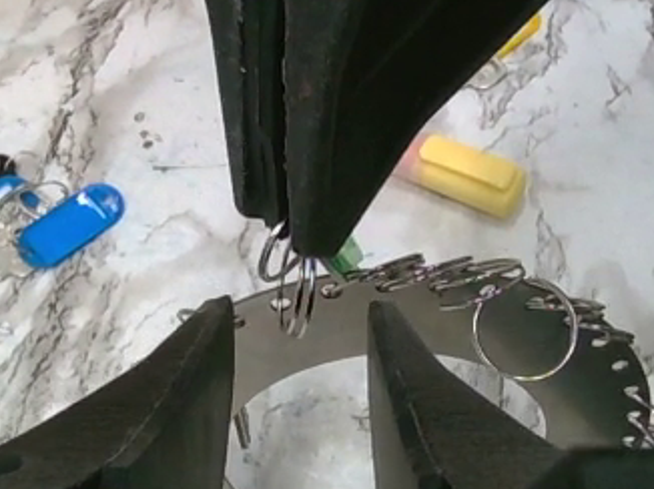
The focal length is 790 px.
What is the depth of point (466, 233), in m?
0.328
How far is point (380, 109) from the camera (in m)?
0.120
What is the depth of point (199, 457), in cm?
10.7
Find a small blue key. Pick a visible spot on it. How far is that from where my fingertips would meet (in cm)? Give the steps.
Where the fingertips would meet: at (300, 319), depth ~ 14.9 cm
Small blue key: at (91, 211), depth ~ 33.7 cm
Ahead = object depth - fingertip depth = 33.7 - 14.9 = 18.8 cm
Right of the fingertips ~ -9.8 cm
Down from the fingertips ~ -2.3 cm
Straight-line distance = sqrt(ahead**2 + right**2 + down**2) = sqrt(18.8**2 + (-9.8)**2 + (-2.3)**2) = 21.3 cm
